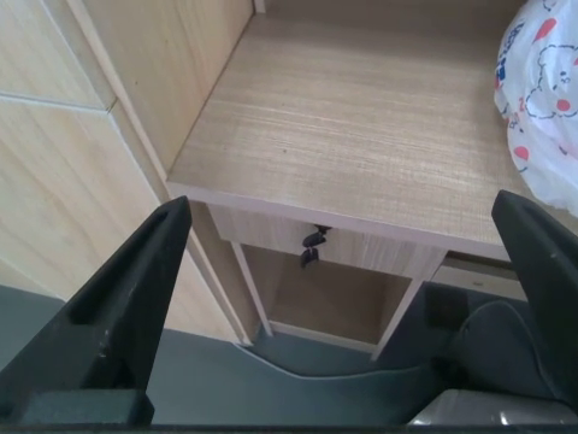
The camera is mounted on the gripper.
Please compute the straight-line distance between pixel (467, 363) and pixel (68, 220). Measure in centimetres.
96.0 centimetres
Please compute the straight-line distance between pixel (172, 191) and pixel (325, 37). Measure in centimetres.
31.3 centimetres
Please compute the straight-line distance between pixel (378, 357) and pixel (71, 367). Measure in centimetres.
103.3 centimetres
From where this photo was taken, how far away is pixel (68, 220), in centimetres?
54.7 centimetres
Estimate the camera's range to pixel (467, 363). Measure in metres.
0.992 metres
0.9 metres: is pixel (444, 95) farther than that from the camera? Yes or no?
no
